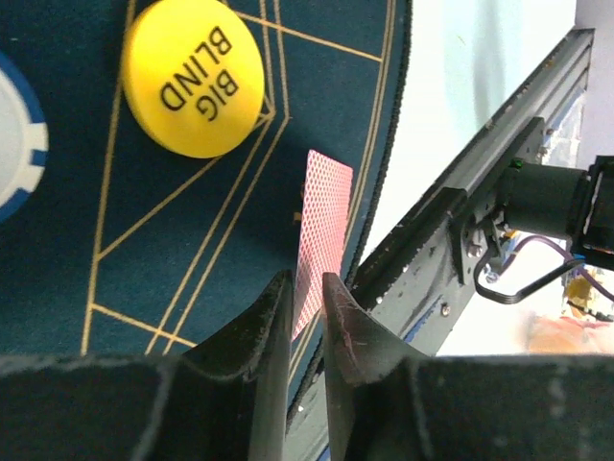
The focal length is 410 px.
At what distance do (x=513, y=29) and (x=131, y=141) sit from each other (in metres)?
0.342

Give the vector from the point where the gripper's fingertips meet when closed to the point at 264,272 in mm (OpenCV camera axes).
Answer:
(-18, 0, 33)

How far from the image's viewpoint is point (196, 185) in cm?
14.7

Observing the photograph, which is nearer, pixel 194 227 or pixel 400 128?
pixel 194 227

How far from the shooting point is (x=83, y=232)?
122 millimetres

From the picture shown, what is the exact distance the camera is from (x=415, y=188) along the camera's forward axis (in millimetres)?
275

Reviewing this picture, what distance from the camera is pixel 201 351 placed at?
8.0cm

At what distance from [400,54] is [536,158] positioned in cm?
28.7

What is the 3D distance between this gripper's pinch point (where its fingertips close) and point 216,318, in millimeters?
44

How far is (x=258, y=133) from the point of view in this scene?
0.162 meters

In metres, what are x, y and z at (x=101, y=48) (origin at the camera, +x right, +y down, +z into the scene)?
(-0.058, -0.051, 0.115)

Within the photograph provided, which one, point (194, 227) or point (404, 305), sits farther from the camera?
point (404, 305)

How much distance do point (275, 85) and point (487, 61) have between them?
229mm

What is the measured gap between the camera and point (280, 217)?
182 mm

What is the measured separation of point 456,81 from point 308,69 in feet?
0.513

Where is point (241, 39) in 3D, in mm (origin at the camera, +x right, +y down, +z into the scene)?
(-22, -65, 140)

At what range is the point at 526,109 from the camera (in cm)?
40.6

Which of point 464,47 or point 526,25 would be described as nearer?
point 464,47

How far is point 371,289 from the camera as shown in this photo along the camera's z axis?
26.9cm

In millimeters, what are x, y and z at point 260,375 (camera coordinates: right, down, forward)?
(-7, 22, 63)

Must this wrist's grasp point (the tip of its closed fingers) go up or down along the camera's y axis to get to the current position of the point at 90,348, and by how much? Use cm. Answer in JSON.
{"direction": "down", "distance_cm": 2.0}

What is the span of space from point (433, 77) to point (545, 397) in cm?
26.1

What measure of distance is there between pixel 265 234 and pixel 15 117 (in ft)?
0.358

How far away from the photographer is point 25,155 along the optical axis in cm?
8.0

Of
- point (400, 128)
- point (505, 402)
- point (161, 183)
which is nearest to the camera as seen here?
point (505, 402)

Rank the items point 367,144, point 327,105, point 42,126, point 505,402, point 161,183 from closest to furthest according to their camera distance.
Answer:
1. point 505,402
2. point 42,126
3. point 161,183
4. point 327,105
5. point 367,144

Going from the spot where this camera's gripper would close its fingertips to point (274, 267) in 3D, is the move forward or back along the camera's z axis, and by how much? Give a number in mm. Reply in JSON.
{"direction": "forward", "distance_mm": 37}
